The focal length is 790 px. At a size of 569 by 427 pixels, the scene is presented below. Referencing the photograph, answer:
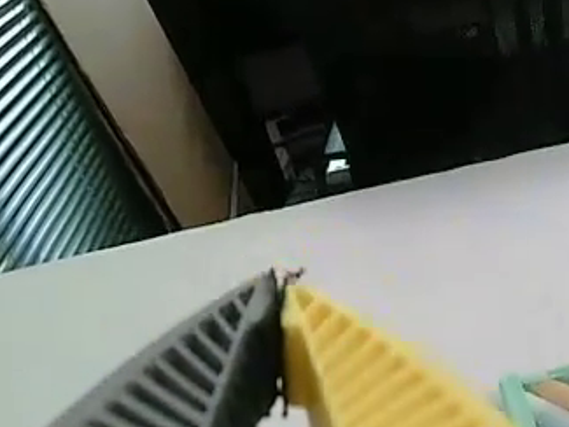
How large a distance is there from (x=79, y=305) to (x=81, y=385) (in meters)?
0.088

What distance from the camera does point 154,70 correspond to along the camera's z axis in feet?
4.775

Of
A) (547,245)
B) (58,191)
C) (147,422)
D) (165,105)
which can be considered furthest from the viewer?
(165,105)

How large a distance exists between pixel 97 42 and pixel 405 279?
0.904 m

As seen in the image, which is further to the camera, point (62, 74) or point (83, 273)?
point (62, 74)

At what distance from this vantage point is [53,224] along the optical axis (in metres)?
1.113

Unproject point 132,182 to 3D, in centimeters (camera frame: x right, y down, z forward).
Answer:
(-26.2, -5.4, 138.1)

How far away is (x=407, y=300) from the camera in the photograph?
473mm

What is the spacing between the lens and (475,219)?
51.8 centimetres

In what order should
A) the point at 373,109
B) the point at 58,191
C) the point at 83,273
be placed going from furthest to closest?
the point at 58,191, the point at 373,109, the point at 83,273

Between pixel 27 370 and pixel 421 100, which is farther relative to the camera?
pixel 421 100

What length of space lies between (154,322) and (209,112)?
1.266 m

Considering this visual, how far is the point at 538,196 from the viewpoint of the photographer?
0.516 meters

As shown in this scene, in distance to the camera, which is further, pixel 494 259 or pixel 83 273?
pixel 83 273

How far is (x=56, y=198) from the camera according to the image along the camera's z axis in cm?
113.4

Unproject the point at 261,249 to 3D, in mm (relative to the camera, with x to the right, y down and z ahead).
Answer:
(-16, 25, 567)

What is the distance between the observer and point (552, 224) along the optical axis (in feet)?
1.598

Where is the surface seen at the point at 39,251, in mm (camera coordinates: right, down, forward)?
(-318, 47, 1061)

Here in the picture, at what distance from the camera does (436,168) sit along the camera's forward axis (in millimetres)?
766

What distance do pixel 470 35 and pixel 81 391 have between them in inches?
16.17

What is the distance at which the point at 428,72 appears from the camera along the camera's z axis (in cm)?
69.2

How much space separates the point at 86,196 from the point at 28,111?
16.8 cm

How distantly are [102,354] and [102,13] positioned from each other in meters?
0.915
